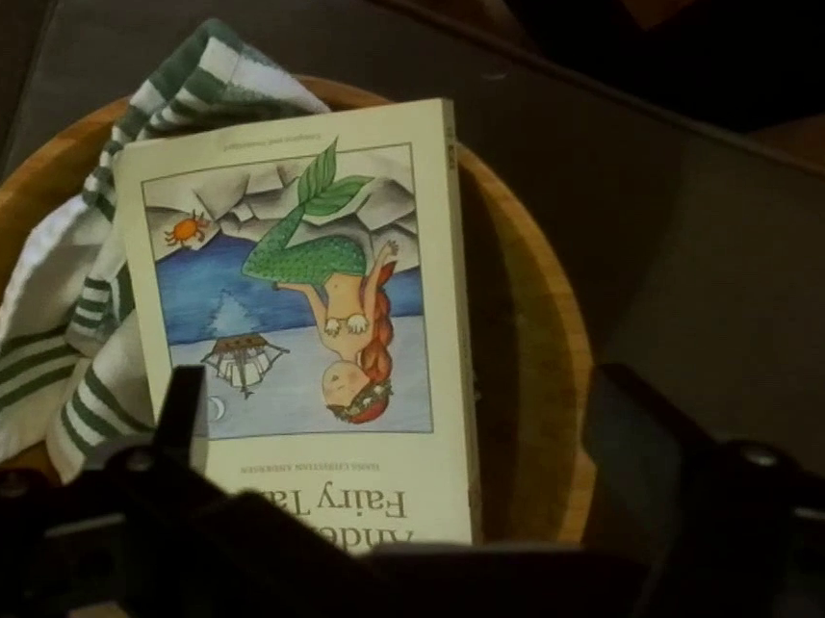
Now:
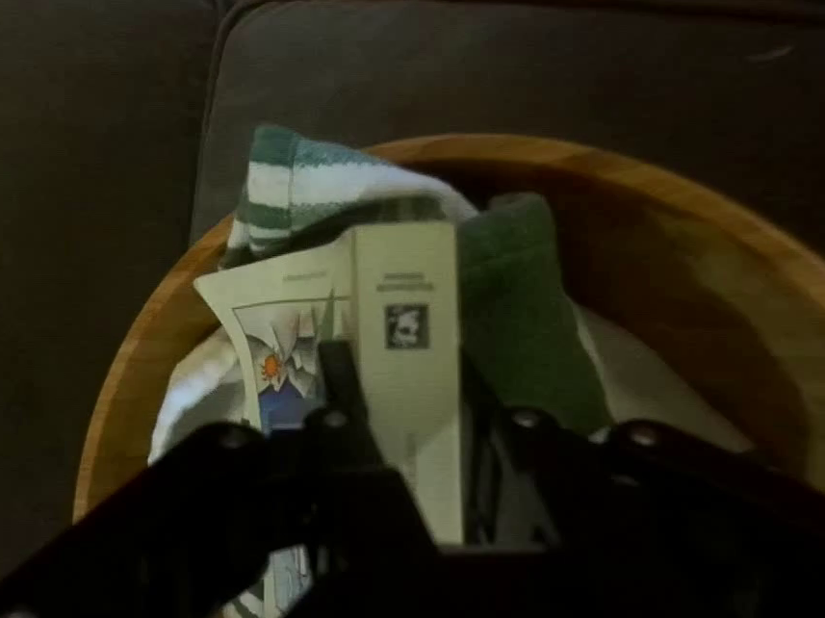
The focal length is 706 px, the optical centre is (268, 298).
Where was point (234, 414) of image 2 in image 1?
[86, 269]
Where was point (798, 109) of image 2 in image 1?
[504, 119]
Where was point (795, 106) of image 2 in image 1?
[503, 116]
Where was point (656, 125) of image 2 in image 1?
hidden
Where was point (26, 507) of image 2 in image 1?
out of view
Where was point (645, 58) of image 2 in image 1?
[420, 57]
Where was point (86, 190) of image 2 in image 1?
out of view
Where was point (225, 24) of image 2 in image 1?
out of view
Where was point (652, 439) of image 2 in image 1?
on the gripper
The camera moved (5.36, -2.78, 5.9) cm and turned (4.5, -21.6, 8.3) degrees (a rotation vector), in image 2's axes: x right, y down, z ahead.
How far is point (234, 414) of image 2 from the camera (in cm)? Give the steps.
In image 1: (86, 269)
Lens distortion: small
Without the rotation = (86, 269) rotated by (-4.5, 21.6, -8.3) degrees = (357, 332)
Shift in x = 357 − 234 = 123 px
Pixels from centre = 357 − 268 = 89 px
Depth = (focal length × move right − pixels from centre × move ahead) ÷ shift = (706 × 5.36 − 89 × 5.9) ÷ 123 = (3784.16 − 525.1) ÷ 123 = 3259.06 ÷ 123 = 26.5 cm
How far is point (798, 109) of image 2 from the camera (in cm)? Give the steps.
In image 1: (504, 119)
Lens distortion: small
Without the rotation = (504, 119) rotated by (-4.5, 21.6, -8.3) degrees = (817, 84)
Shift in y = 84 − 109 = -25 px
Pixels from centre = 84 − 298 = -214 px
Depth = (focal length × move down − pixels from centre × move ahead) ÷ shift = (706 × (-2.78) − (-214) × 5.9) ÷ (-25) = (-1962.68 − (-1262.6)) ÷ (-25) = -700.08 ÷ (-25) = 28.0 cm
